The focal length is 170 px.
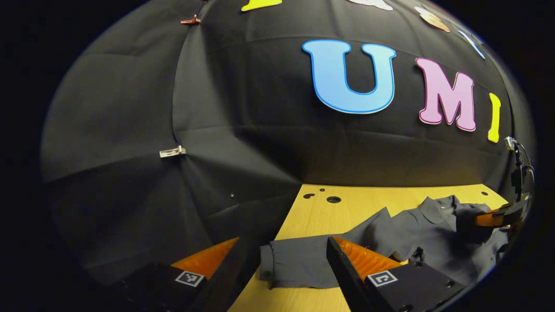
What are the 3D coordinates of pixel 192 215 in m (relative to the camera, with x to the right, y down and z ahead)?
(-0.325, 0.248, 0.532)

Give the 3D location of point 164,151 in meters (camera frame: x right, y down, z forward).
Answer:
(-0.364, -0.022, 0.447)

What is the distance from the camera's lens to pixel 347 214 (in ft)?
1.435

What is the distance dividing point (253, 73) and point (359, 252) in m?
0.622

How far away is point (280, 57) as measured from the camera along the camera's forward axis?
483mm

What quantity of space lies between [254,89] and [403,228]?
666mm

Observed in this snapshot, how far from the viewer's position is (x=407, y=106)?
42.9 centimetres

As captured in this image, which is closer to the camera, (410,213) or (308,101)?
(410,213)

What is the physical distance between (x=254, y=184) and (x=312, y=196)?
239mm

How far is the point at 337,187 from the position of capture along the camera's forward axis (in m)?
0.631

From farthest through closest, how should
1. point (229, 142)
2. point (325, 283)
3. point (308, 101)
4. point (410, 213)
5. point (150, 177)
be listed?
point (229, 142) → point (308, 101) → point (150, 177) → point (410, 213) → point (325, 283)

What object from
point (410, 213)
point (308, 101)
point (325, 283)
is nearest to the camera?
point (325, 283)

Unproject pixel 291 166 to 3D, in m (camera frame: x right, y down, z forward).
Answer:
(0.055, 0.048, 0.660)

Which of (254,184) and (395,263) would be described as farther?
(254,184)

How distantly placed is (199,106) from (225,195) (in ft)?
1.325

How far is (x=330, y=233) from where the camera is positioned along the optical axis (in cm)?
36.3

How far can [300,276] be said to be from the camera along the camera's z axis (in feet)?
0.710

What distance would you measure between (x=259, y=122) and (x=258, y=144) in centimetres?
9.4

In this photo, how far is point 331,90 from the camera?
1.586ft

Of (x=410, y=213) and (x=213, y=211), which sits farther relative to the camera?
(x=213, y=211)

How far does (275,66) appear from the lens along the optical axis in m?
0.501

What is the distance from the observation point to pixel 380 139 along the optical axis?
50.8 cm

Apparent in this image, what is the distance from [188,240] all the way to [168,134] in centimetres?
43.6
